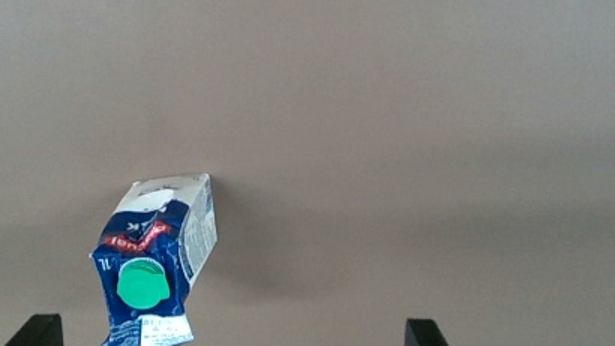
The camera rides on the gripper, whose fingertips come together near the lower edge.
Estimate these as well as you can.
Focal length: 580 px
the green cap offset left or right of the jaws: Left: 8 cm
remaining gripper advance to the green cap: 21 cm
